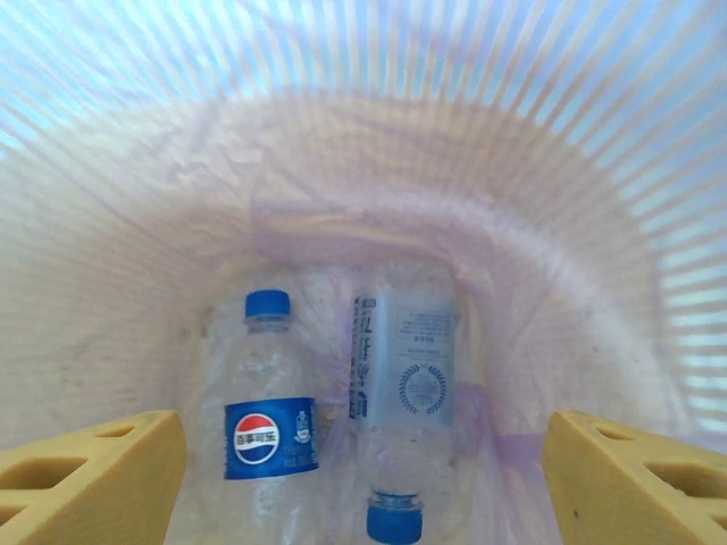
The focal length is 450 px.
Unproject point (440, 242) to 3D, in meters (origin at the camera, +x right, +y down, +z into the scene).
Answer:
(0.045, -0.016, 0.257)

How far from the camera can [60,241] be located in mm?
170

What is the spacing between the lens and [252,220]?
0.758 ft

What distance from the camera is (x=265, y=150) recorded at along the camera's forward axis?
0.536ft

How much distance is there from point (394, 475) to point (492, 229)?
0.496 ft

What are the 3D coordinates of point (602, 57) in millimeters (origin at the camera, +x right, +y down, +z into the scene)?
(52, -46, 96)

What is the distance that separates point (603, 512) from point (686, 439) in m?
0.069

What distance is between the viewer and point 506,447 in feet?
0.820

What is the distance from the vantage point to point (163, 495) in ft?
0.283

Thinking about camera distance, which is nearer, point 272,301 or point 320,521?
point 320,521

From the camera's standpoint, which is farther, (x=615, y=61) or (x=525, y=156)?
(x=525, y=156)

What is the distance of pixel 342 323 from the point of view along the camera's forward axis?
320mm

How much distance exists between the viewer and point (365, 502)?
0.262 metres

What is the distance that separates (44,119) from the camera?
12.8 centimetres

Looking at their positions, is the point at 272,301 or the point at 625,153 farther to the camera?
the point at 272,301

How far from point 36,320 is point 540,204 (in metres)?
0.195

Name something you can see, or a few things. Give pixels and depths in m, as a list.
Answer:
- white-label bottle (409, 386): 0.255 m
- blue-label bottle (269, 422): 0.252 m
- bin (591, 227): 0.149 m

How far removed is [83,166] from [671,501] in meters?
0.175
